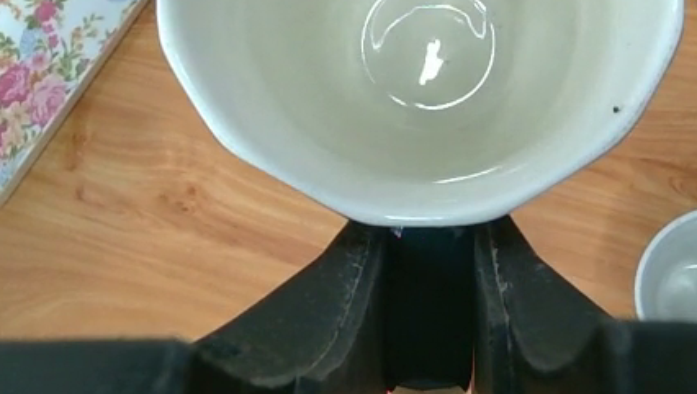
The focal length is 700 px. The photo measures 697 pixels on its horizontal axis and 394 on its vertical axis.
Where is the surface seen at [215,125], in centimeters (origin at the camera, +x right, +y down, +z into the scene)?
(-2.0, -1.1, 10.9)

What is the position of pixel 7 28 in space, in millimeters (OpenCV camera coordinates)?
(-235, -118, 505)

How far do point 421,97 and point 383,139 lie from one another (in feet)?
0.048

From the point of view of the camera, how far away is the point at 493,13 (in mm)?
138

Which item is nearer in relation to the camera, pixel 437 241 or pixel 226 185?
pixel 437 241

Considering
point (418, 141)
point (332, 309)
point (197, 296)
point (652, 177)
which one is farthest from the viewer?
point (197, 296)

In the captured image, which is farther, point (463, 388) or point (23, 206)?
point (23, 206)

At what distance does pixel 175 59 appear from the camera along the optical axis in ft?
0.356

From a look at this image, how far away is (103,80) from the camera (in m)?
0.474

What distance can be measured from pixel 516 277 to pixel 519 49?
0.181 feet

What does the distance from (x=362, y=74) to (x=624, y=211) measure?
0.836 ft

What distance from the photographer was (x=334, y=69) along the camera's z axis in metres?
0.138

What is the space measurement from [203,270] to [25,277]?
12.1cm

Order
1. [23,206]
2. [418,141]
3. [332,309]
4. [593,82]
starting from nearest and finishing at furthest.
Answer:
[332,309] → [593,82] → [418,141] → [23,206]

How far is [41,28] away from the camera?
495mm

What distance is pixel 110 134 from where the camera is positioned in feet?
1.524

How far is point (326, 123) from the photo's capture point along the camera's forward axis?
128 mm

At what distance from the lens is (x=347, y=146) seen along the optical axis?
0.126 meters

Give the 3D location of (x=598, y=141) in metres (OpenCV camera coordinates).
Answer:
(0.037, -0.008, 0.101)

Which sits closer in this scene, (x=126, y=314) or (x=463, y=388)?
(x=463, y=388)

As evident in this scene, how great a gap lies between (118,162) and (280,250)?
12.6 cm

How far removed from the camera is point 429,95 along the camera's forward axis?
0.467ft

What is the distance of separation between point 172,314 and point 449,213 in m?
0.345
